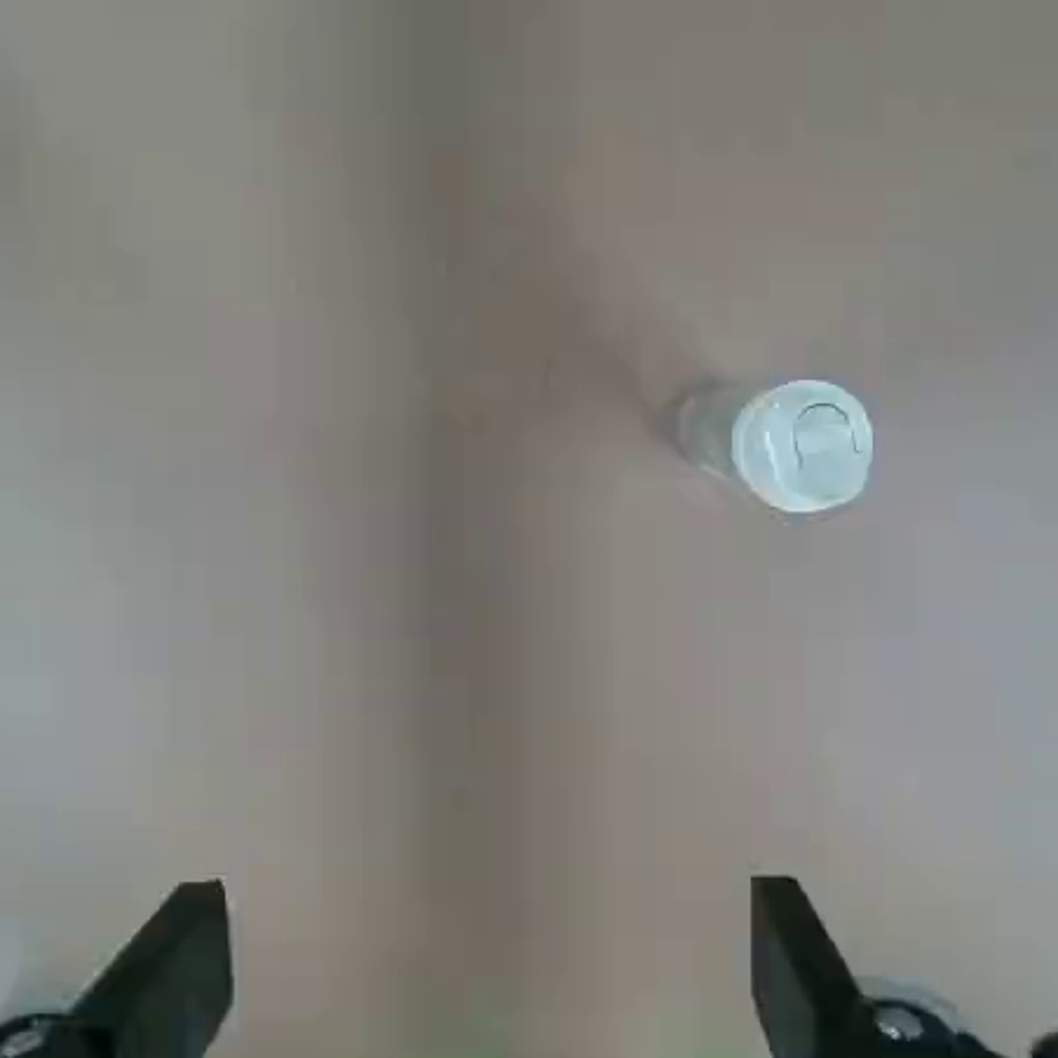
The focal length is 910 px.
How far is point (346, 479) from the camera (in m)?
0.64
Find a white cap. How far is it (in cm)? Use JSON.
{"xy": [803, 439], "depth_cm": 38.2}
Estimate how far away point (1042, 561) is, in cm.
64.0
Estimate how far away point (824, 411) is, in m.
0.38
